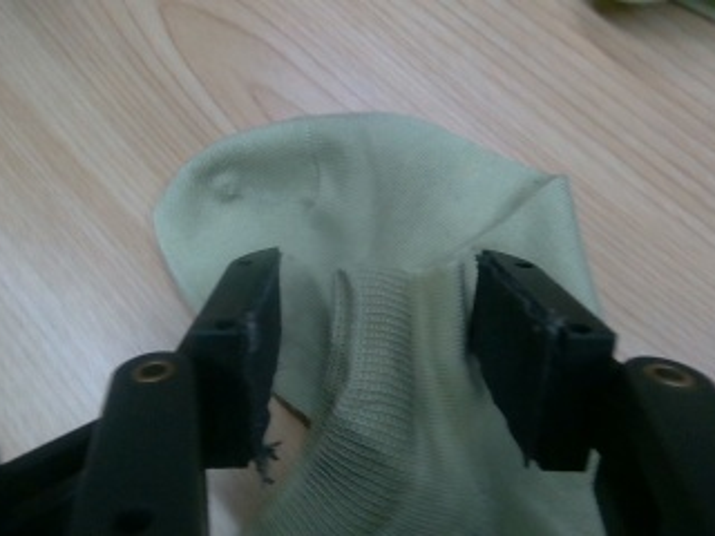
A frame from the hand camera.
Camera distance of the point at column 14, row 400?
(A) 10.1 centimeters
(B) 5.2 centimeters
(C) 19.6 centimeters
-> A
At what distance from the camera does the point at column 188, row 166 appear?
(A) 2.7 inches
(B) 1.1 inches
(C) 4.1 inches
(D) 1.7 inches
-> C
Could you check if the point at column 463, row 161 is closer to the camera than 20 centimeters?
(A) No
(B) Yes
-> B
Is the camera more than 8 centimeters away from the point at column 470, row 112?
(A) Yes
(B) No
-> A
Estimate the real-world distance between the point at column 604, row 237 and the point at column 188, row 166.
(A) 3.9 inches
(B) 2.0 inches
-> A
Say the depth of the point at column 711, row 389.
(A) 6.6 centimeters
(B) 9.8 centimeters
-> A
